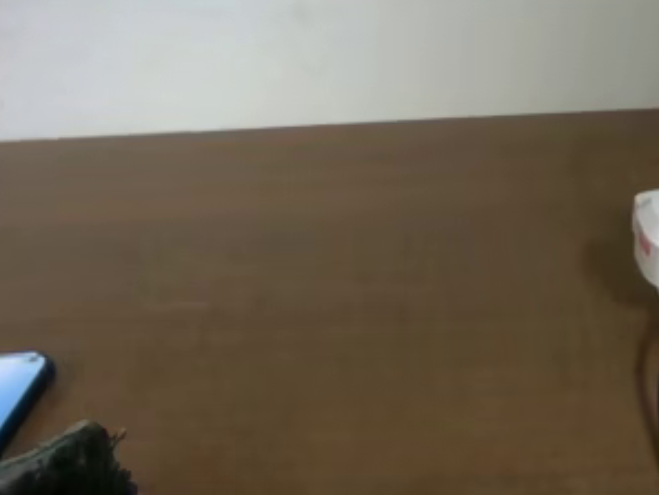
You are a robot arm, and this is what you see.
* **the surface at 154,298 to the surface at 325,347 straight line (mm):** 117
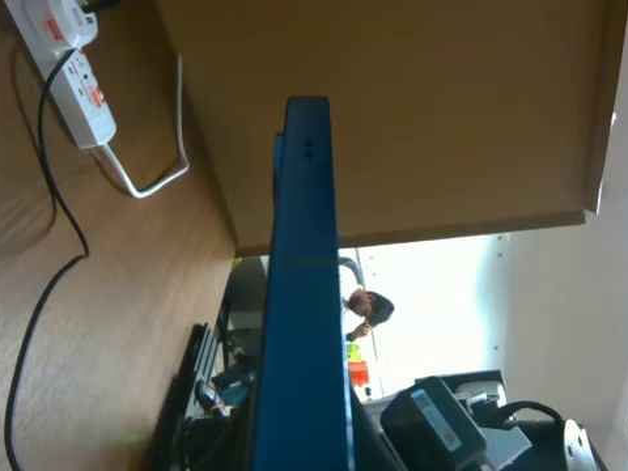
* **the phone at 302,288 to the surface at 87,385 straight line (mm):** 434
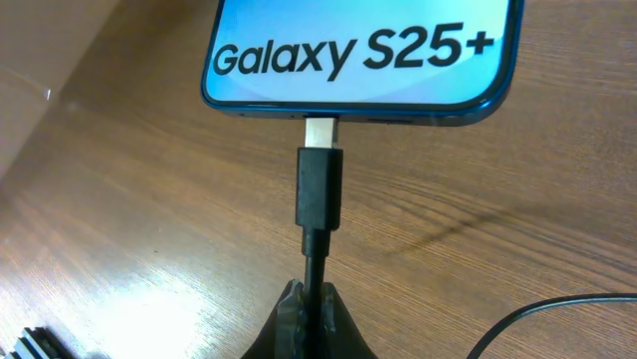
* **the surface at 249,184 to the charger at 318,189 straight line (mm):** 337
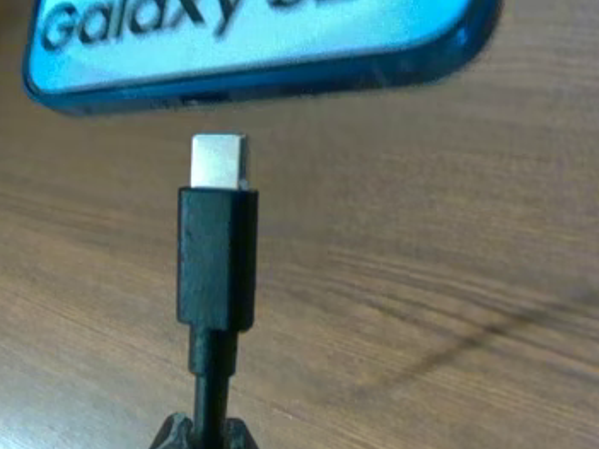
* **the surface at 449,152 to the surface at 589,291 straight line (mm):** 112
